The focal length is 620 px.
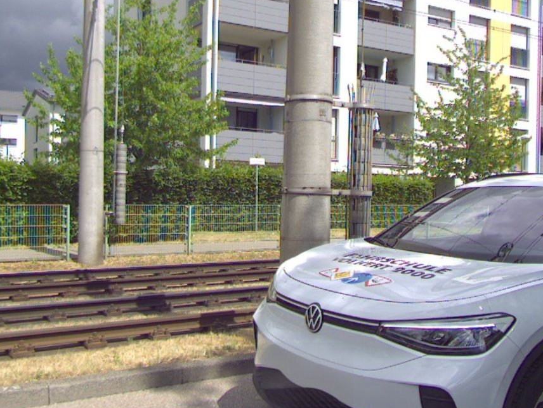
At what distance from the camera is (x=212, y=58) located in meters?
25.1

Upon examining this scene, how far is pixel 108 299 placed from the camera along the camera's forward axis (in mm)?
8143

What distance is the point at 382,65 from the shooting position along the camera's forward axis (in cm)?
3280

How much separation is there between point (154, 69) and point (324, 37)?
408 inches

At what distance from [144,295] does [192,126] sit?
8.77m

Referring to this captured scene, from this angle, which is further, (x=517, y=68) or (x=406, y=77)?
(x=517, y=68)

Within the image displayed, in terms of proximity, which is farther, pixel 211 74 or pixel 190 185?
pixel 211 74

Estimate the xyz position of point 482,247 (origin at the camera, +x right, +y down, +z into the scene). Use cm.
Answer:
(118, 24, 363)

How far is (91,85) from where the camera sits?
12244 millimetres

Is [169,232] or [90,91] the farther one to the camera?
[169,232]

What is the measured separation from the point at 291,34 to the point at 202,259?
716cm

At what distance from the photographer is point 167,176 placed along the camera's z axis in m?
16.4

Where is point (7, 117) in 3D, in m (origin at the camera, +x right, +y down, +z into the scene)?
(-32.76, -10.33, 74.99)

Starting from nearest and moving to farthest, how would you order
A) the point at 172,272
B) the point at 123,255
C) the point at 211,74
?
1. the point at 172,272
2. the point at 123,255
3. the point at 211,74

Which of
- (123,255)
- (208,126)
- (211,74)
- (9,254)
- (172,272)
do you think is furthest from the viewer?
(211,74)

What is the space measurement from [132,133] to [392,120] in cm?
1874

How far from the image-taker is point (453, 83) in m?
26.9

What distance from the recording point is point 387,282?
10.5 feet

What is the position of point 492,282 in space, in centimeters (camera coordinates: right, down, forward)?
(103, 35, 302)

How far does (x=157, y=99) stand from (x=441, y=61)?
69.8 ft

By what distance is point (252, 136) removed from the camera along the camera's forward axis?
26417 millimetres

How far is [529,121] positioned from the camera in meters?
36.1

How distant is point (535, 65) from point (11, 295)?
3427 centimetres
